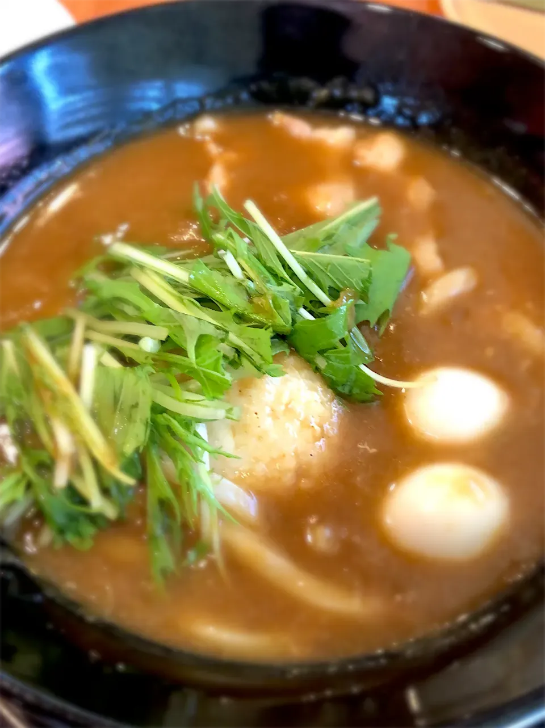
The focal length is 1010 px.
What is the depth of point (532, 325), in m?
0.279
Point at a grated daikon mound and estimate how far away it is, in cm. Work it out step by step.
Location: (277, 429)
Edge pixels: (233, 480), (321, 379)
Size in the image = sqrt((321 - 233)^2 + (480 - 379)^2) = 134 px
Physical size: about 3.3 cm
Distance = focal length * physical size / size in the image = 1010 * 3.3 / 134 = 24.9 cm
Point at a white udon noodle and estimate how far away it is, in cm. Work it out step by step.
Location: (294, 576)
Edge pixels: (221, 534), (376, 614)
Size in the image = sqrt((376 - 221)^2 + (614 - 534)^2) = 174 px
Physical size: about 4.1 cm
Distance = focal length * physical size / size in the image = 1010 * 4.1 / 174 = 23.8 cm
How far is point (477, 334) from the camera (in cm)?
27.6
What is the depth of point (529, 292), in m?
0.288
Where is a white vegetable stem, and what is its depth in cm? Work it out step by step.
Location: (285, 252)
Edge pixels: (246, 202), (327, 305)
Size in the image = sqrt((327 - 246)^2 + (305 - 202)^2) = 131 px
Physical size: about 3.4 cm
Distance = focal length * physical size / size in the image = 1010 * 3.4 / 131 = 26.2 cm
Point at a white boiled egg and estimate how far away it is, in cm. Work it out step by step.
Location: (446, 511)
Edge pixels: (382, 518), (508, 506)
Size in the image = sqrt((508 - 382)^2 + (518 - 506)^2) = 127 px
Physical size: about 3.0 cm
Distance = focal length * physical size / size in the image = 1010 * 3.0 / 127 = 23.9 cm
